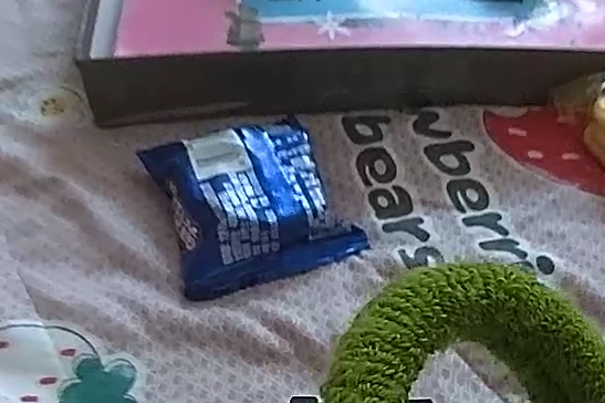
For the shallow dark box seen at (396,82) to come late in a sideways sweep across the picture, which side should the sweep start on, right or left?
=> Left.
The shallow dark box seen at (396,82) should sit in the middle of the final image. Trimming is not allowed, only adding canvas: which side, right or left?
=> Right.
